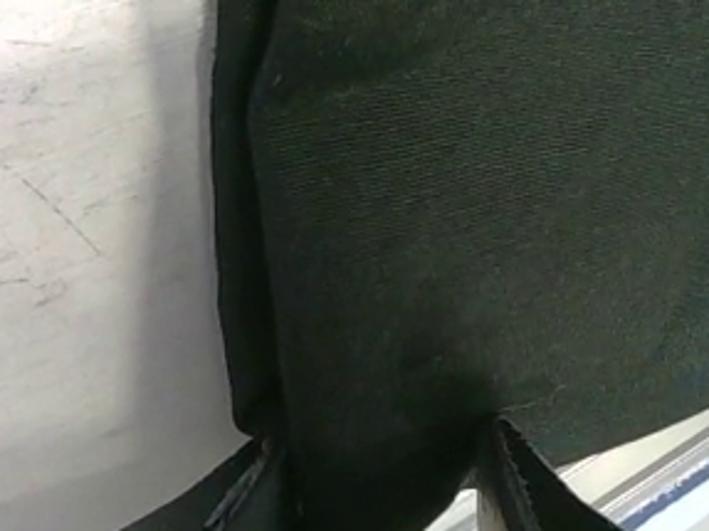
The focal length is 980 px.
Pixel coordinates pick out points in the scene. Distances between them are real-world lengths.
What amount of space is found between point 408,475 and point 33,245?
0.258 ft

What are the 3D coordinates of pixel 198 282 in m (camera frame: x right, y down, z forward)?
(-0.019, 0.002, 0.125)

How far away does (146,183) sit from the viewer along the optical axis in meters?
0.11

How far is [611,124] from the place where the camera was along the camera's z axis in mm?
147

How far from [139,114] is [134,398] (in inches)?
1.62

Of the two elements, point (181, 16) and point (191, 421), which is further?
point (191, 421)

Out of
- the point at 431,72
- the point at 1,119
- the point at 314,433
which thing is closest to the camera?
the point at 1,119

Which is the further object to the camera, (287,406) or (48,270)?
(287,406)

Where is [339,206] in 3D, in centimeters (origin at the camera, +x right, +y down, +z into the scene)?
(-0.2, -0.7, 12.2)

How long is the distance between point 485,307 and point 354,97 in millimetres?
50

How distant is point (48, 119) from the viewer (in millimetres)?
101

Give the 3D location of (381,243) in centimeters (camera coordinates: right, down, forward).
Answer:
(0.4, -0.3, 13.0)

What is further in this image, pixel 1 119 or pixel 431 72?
pixel 431 72

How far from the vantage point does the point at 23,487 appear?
0.13 m

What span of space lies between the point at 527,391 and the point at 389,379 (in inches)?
1.59

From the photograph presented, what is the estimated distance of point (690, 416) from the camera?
23.1 centimetres

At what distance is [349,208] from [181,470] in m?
0.05

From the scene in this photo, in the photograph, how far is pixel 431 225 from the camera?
0.441ft

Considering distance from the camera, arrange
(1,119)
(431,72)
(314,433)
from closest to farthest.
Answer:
(1,119) < (431,72) < (314,433)

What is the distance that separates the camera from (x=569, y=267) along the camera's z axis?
0.531 feet

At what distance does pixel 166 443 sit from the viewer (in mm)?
138

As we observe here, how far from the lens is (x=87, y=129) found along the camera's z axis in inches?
4.11
